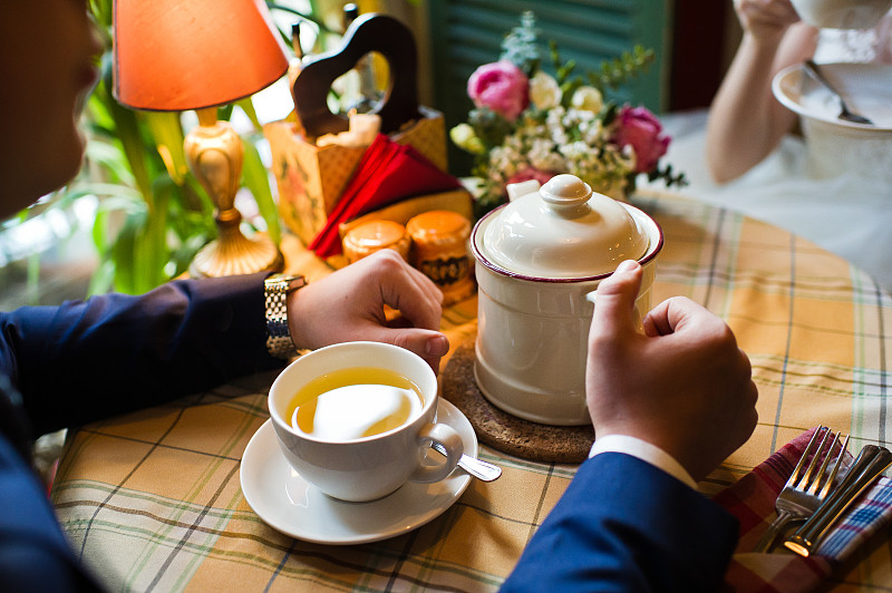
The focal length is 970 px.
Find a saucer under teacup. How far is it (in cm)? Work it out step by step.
Pixel: (342, 515)
Edge pixels: (246, 497), (465, 488)
Span in pixels = √((465 − 246)² + (497 − 488)²) = 219 px
Actual span ≈ 14.4 cm
Depth = focal length × actual span / span in pixels = 970 × 14.4 / 219 = 63.8 cm
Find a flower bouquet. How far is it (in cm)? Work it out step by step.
Pixel: (559, 124)
Edge pixels: (474, 108), (668, 144)
Span in pixels = √((668 − 474)² + (144 − 108)²) = 197 px
Actual span ≈ 21.0 cm
Depth = focal length × actual span / span in pixels = 970 × 21.0 / 197 = 103.4 cm
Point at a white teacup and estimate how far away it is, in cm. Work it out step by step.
Pixel: (366, 451)
Edge pixels: (270, 394), (457, 460)
Span in pixels = √((457 − 270)² + (460 − 394)²) = 198 px
Actual span ≈ 12.6 cm
Depth = focal length × actual span / span in pixels = 970 × 12.6 / 198 = 61.7 cm
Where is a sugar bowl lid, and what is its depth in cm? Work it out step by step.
Pixel: (560, 232)
Edge pixels: (475, 234), (642, 230)
Span in pixels = √((642 − 475)² + (234 − 230)²) = 167 px
Actual span ≈ 11.3 cm
Depth = focal length × actual span / span in pixels = 970 × 11.3 / 167 = 65.6 cm
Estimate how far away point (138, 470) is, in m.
0.705
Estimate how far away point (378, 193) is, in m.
0.932
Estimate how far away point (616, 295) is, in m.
0.607
